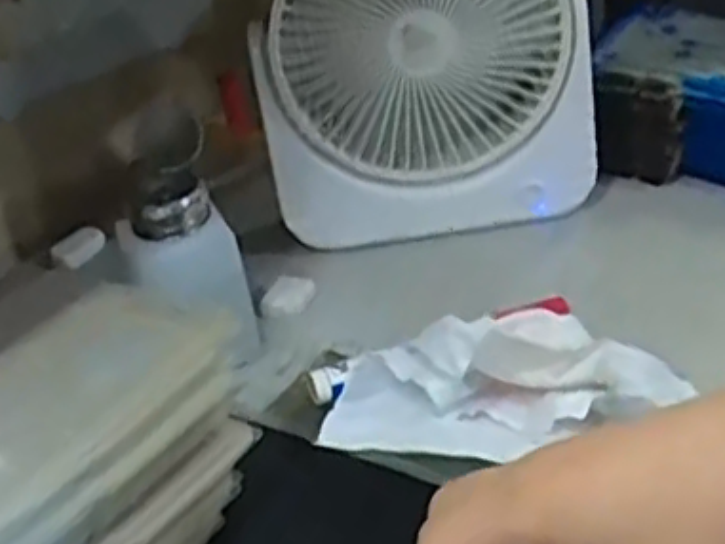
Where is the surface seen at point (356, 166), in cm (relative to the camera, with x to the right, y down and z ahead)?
(-0.3, -6.3, 63.5)

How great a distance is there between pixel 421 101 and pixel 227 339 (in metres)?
0.233

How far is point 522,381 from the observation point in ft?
1.670

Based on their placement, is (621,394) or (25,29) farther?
(621,394)

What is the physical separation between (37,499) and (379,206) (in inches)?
12.21

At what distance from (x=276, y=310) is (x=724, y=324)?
244mm

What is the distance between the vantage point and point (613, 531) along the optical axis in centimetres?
33.9

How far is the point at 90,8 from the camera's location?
15.43 inches

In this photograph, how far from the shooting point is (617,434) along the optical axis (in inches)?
13.95

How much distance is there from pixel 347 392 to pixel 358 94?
0.182 metres

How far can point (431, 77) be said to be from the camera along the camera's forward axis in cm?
60.6

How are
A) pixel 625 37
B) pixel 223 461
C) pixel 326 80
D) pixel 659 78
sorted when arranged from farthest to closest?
pixel 625 37, pixel 659 78, pixel 326 80, pixel 223 461

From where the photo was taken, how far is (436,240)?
0.653m

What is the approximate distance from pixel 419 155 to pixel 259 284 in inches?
4.79

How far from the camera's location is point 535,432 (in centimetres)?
48.0

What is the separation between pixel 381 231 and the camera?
2.143 feet

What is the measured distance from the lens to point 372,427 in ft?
1.676

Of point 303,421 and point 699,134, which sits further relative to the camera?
point 699,134

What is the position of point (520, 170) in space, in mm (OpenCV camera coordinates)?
(95, -61, 637)

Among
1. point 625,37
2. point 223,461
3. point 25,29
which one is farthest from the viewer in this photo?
point 625,37

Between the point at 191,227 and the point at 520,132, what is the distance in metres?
0.208

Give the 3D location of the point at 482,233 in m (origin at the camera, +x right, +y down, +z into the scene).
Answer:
(0.074, -0.024, 0.653)

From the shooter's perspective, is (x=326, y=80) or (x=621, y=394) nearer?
(x=621, y=394)
